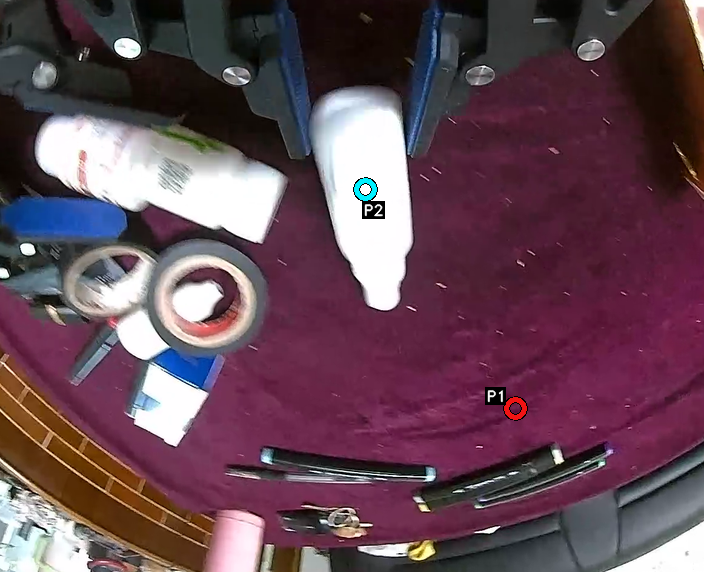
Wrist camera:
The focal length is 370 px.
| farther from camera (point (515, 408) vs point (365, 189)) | point (515, 408) |
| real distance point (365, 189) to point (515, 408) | 21.0 centimetres |
